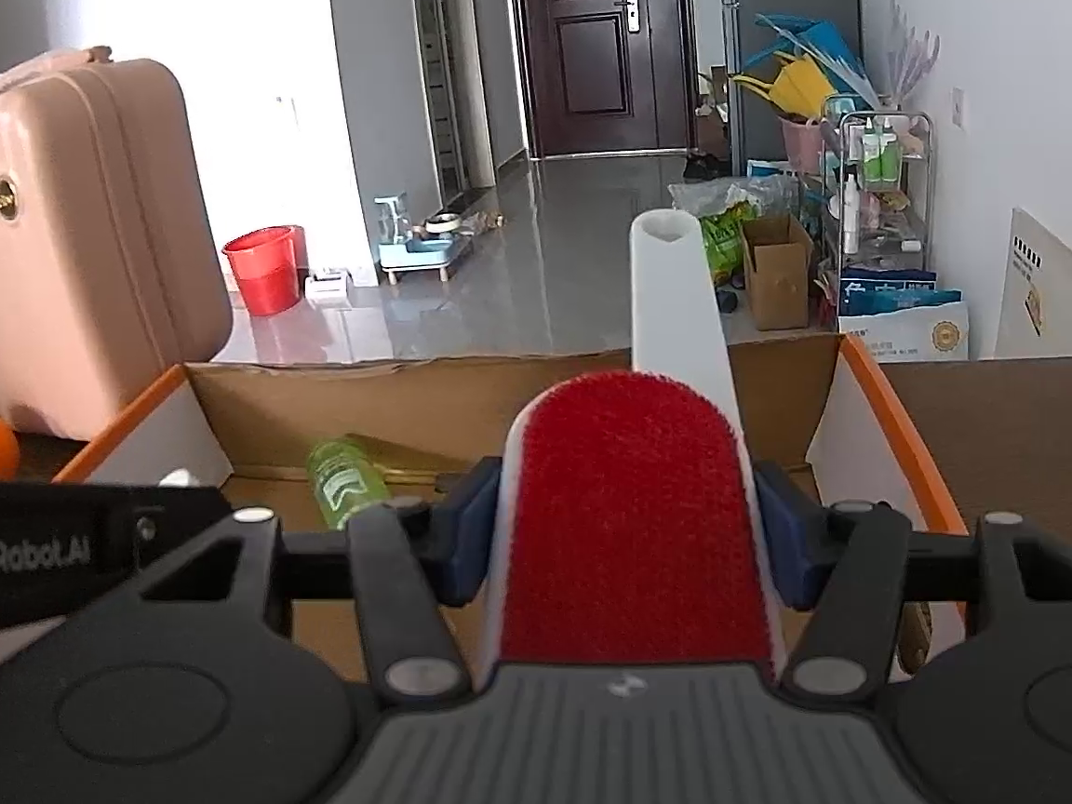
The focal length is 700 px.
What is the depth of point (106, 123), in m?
0.309
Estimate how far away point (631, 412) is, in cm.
13.7
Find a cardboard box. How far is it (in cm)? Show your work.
Location: (779, 265)
Endpoints: (746, 275), (809, 269)
Size in the image = √((809 - 746)² + (275 - 269)²) = 63 px
Real size ≈ 19.1 cm
Distance from the camera = focal length × real size / size in the image = 700 × 19.1 / 63 = 212.2 cm
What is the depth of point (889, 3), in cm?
204.1
